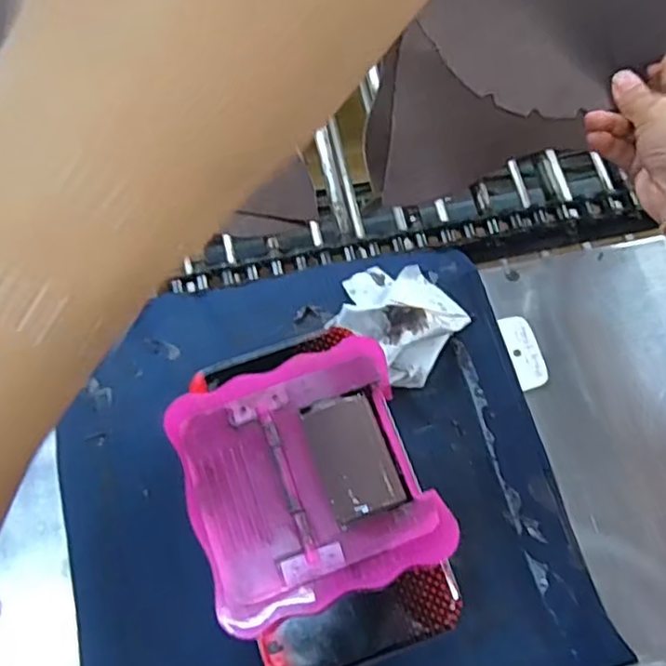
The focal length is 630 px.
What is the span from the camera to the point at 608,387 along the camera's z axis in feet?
1.393

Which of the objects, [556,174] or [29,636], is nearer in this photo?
[29,636]

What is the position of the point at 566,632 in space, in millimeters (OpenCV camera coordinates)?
(134, 171, 360)

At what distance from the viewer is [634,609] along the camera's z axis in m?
0.382

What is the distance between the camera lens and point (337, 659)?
28.6cm

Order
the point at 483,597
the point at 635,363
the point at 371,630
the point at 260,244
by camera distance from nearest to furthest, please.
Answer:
the point at 371,630
the point at 483,597
the point at 635,363
the point at 260,244

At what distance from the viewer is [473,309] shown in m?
0.446

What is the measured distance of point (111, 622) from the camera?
37.1 cm

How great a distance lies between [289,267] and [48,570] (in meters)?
0.263

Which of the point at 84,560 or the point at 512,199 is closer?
the point at 84,560

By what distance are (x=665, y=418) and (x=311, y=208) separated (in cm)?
29.3

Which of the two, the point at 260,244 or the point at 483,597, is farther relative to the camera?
the point at 260,244

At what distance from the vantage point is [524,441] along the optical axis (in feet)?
1.351

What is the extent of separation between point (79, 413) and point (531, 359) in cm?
30.3

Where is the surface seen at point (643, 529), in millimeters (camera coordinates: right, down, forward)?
(196, 124, 398)

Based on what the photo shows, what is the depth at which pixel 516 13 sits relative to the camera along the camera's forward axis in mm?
451

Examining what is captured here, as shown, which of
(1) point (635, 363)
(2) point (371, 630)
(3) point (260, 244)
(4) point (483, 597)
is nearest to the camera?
(2) point (371, 630)

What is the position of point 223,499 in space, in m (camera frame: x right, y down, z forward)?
(-0.048, 0.073, 0.276)

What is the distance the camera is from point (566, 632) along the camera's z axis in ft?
1.181

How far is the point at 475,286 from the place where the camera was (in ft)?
1.490

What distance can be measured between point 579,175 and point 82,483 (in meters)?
0.430

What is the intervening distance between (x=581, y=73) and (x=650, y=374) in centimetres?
21.3

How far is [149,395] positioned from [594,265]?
1.079 feet
